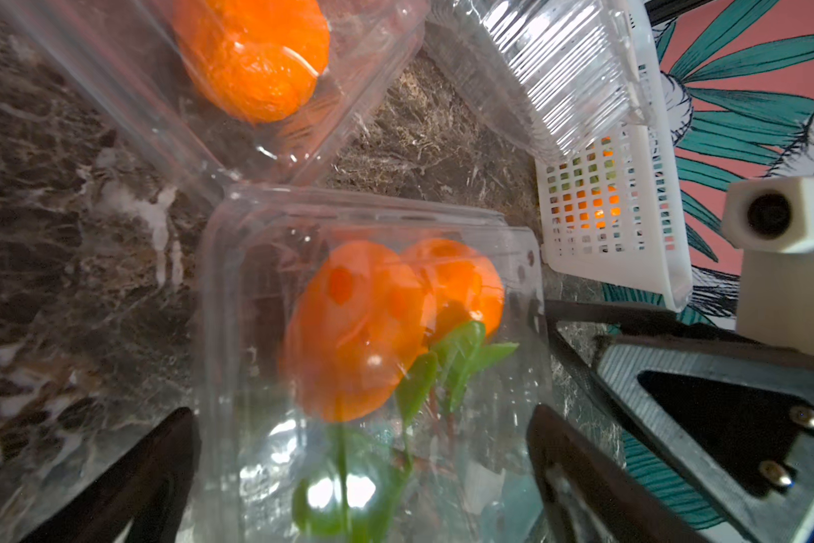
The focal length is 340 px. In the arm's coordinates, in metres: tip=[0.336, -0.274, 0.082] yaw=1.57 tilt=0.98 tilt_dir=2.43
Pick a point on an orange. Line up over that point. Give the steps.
Orange: at (248, 18)
Where the gripper would land: (250, 388)
Offset right in the image ≈ -0.035 m
Offset up in the image ≈ 0.111 m
Image right, in the arm's axes = (cos(yaw), sin(yaw)) = (cos(1.57), sin(1.57)) = (0.001, 1.000)
Image up, in the arm's axes = (-sin(yaw), cos(yaw)) = (-1.000, 0.001)
Move = offset right × image right + offset up × image up = -0.035 × (0.001, 1.000) + 0.111 × (-1.000, 0.001) = (-0.111, -0.035) m
Goal = tip + move = (0.336, -0.274) + (-0.111, -0.035) = (0.225, -0.309) m
Distance to move = √((-0.111)² + (-0.035)²) = 0.116 m
Lined up to begin with (within 0.02 m)? 0.116 ≥ 0.02, so no
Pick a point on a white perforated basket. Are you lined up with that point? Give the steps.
White perforated basket: at (615, 235)
Where the gripper would land: (250, 388)
Offset right in the image ≈ 0.310 m
Offset up in the image ≈ 0.092 m
Image right, in the arm's axes = (cos(yaw), sin(yaw)) = (cos(1.57), sin(1.57)) = (0.001, 1.000)
Image up, in the arm's axes = (-sin(yaw), cos(yaw)) = (-1.000, 0.001)
Move = offset right × image right + offset up × image up = 0.310 × (0.001, 1.000) + 0.092 × (-1.000, 0.001) = (-0.092, 0.310) m
Goal = tip + move = (0.336, -0.274) + (-0.092, 0.310) = (0.244, 0.036) m
Distance to move = √((-0.092)² + 0.310²) = 0.323 m
Lined up (within 0.02 m)? 0.323 ≥ 0.02, so no
